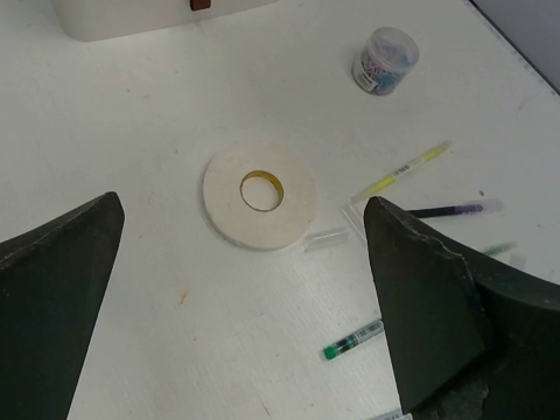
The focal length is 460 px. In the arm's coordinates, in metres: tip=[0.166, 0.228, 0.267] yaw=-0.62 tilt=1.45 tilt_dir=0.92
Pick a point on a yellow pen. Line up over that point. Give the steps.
Yellow pen: at (431, 154)
Spot straight below the gripper: (175, 340)
Offset right in the picture ≈ 0.262 m
Offset up in the picture ≈ 0.210 m
Picture right, in the arm's axes = (cos(yaw), sin(yaw)) = (cos(-0.62), sin(-0.62)) = (0.814, -0.581)
Picture up, in the arm's axes = (-sin(yaw), cos(yaw)) = (0.581, 0.814)
Move = offset right × picture right + offset up × picture up = 0.262 × (0.814, -0.581) + 0.210 × (0.581, 0.814) = (0.335, 0.019) m
Target = tip + move = (0.166, 0.228) + (0.335, 0.019) = (0.501, 0.247) m
Length of the move = √(0.335² + 0.019²) = 0.336 m
Lined up before the move (within 0.02 m)? 0.336 ≥ 0.02, so no
